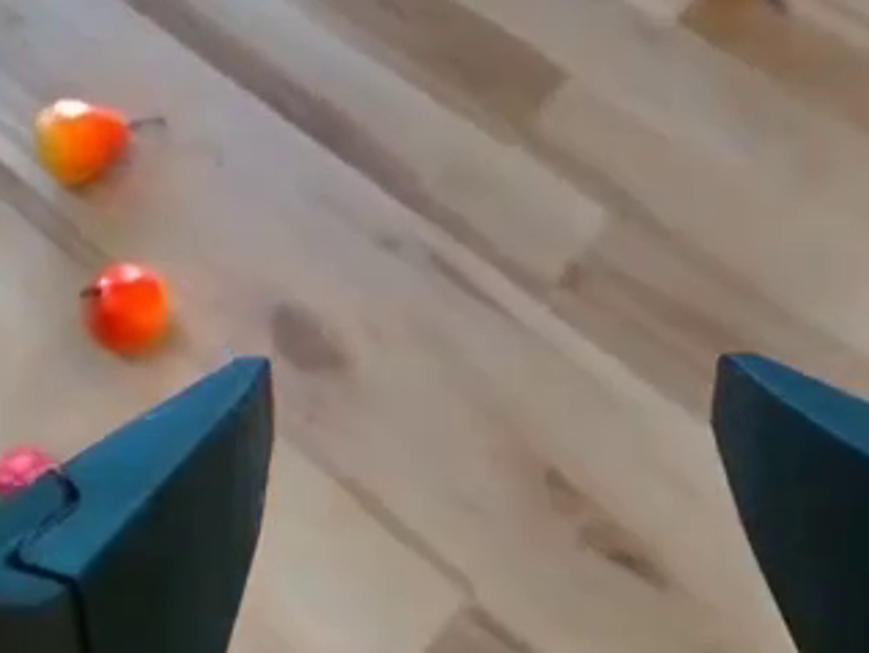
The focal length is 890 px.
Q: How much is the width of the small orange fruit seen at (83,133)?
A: roughly 3.3 centimetres
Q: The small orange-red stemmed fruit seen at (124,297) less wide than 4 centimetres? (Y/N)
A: Y
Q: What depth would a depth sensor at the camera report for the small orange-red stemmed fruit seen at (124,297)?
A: That's 30.9 centimetres.
